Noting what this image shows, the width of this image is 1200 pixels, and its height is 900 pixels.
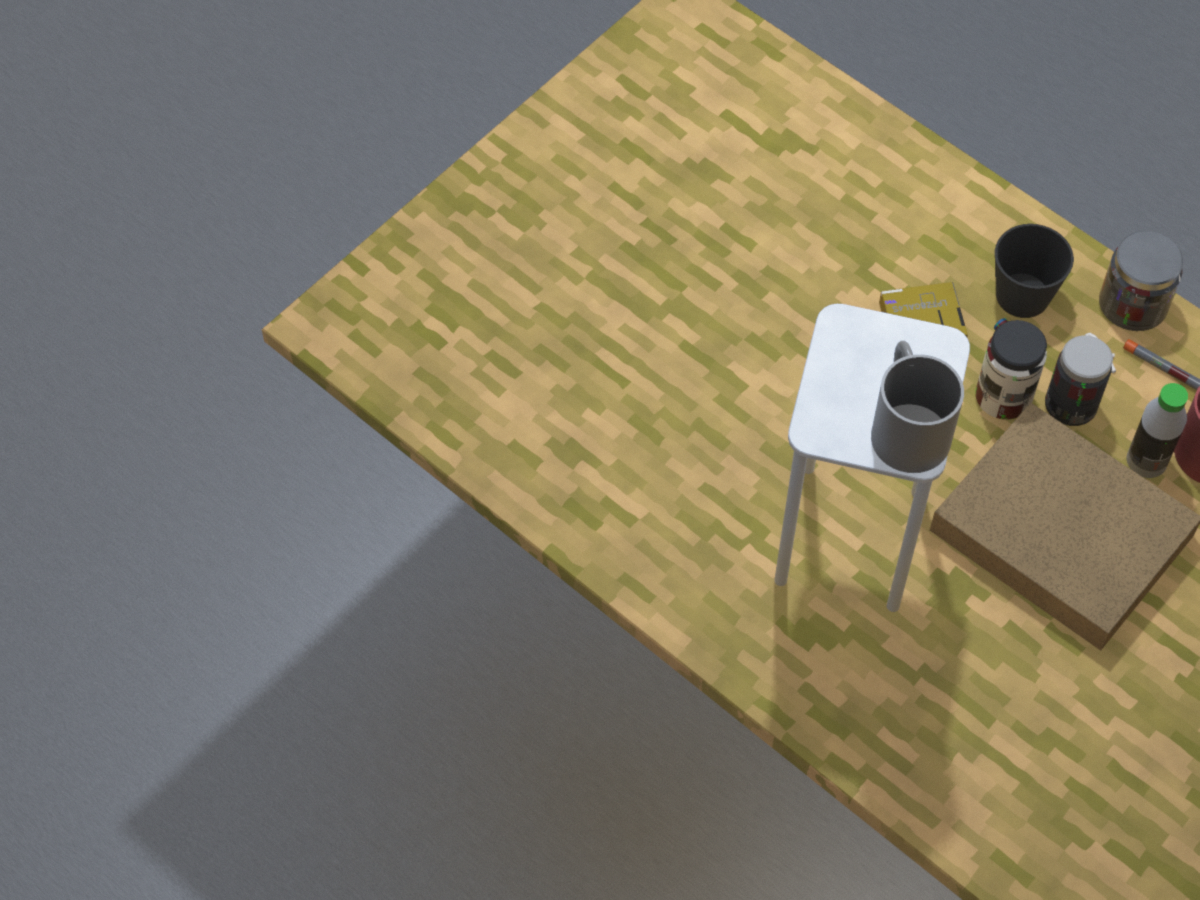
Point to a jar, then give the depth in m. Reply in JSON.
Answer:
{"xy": [1079, 380], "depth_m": 2.571}

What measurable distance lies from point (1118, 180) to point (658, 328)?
57.11 inches

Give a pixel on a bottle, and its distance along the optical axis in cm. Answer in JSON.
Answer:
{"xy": [1158, 432], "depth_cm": 253.8}

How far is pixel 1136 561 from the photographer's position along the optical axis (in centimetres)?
251.7

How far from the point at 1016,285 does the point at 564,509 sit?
1.908 ft

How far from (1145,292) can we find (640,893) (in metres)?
1.154

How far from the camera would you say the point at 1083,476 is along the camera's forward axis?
2.570 m

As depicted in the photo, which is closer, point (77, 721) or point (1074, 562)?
point (1074, 562)

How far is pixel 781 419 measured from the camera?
2657 mm

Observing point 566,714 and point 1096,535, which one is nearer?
point 1096,535

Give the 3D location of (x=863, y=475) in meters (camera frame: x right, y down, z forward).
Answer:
(0.298, 0.029, 2.620)

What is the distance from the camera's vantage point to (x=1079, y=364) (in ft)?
8.429

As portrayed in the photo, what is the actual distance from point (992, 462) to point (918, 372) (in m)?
0.366

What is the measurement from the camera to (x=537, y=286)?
2.749 m

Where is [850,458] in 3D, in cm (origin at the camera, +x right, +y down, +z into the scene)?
(24.6, 0.8, 227.3)

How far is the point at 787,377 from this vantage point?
2.686 m

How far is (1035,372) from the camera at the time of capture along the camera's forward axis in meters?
2.575

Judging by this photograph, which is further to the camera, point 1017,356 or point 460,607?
point 460,607

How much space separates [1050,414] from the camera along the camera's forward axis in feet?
8.704
